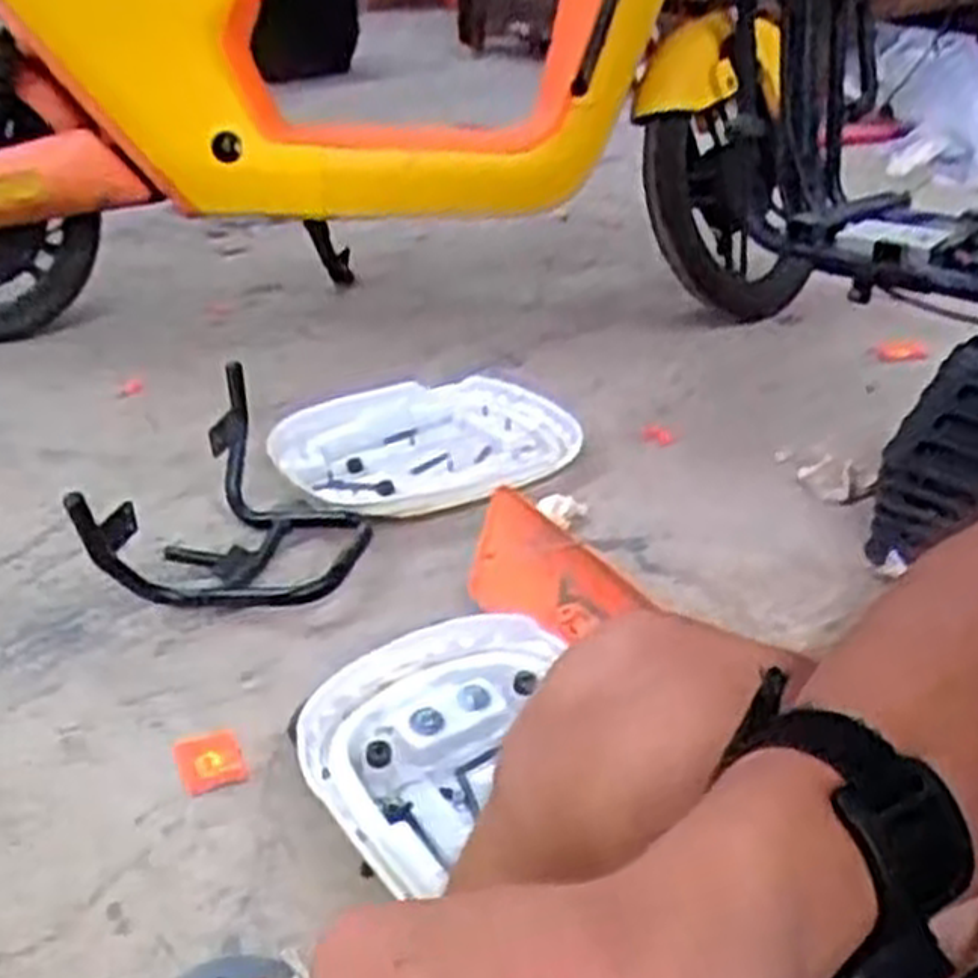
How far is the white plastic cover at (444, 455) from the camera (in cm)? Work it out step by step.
Opposite edges: (283, 477), (569, 411)
True span ≈ 35.7 cm
Span in pixels = √((569 - 283)² + (477 - 411)²) = 294 px
Focal length ≈ 1180 px
Distance = focal length · true span / span in pixels = 1180 · 35.7 / 294 = 143.3 cm
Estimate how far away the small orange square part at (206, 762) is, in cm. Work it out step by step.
Opposite edges: (177, 772), (243, 752)
True span ≈ 5.8 cm
Span in pixels = √((243 - 177)² + (772 - 752)²) = 69 px
Distance = focal length · true span / span in pixels = 1180 · 5.8 / 69 = 99.2 cm
